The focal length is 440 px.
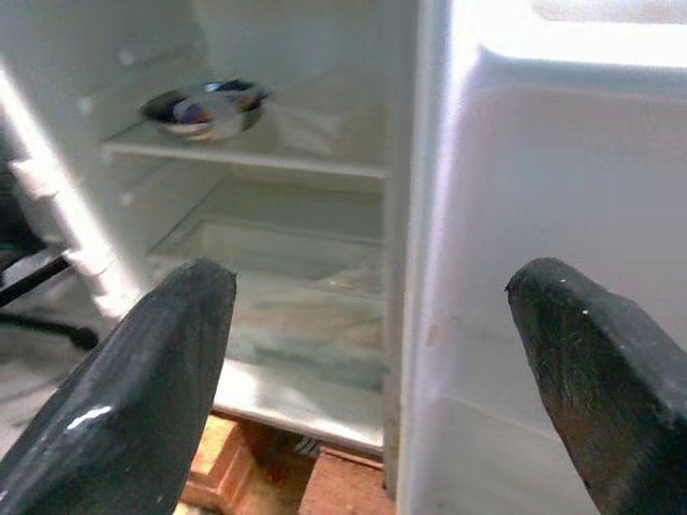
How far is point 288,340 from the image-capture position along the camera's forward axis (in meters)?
0.668

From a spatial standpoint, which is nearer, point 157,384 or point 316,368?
point 157,384

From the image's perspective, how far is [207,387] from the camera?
0.276 feet

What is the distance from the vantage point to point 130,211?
0.593m

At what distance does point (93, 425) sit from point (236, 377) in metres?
0.694

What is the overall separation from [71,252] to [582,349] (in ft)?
1.950

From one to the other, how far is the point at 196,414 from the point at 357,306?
19.32 inches

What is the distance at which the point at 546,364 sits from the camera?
8.6 centimetres

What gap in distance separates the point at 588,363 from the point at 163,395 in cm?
6.8

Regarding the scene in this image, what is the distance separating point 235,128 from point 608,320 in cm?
48.5

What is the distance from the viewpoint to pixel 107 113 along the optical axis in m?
0.536

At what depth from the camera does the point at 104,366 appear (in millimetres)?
60

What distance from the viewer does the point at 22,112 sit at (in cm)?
44.4

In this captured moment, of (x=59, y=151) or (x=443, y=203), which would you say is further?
(x=59, y=151)

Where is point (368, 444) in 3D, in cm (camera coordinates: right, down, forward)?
(4.1, 27.5, 61.6)

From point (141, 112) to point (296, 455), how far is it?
2.172 ft

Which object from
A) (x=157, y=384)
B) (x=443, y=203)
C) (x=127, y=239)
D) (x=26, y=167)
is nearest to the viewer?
(x=157, y=384)

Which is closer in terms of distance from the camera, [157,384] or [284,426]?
[157,384]

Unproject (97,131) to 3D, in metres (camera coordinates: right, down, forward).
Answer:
(-0.294, -0.146, 0.526)

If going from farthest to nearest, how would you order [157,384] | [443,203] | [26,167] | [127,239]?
1. [127,239]
2. [26,167]
3. [443,203]
4. [157,384]

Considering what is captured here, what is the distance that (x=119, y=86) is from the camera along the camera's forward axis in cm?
54.4

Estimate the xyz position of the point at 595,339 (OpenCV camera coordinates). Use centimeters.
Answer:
(4.1, 1.4, 7.0)

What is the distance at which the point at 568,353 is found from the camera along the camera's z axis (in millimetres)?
78
